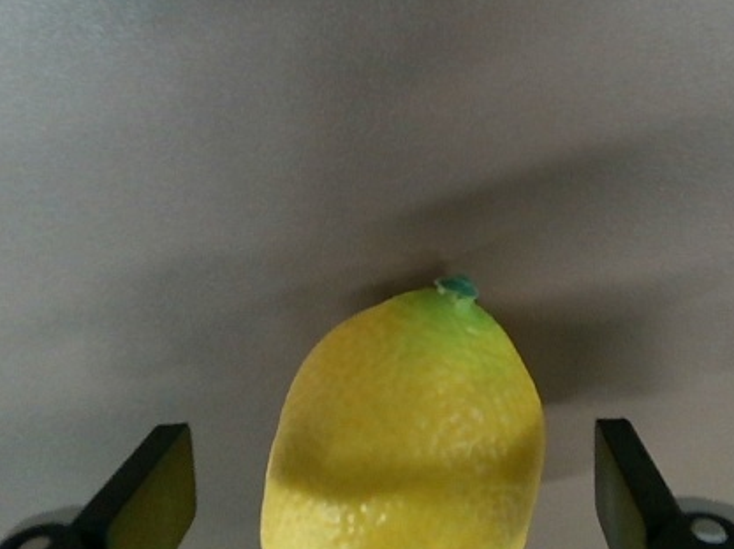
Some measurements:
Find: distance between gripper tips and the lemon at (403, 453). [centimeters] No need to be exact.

4

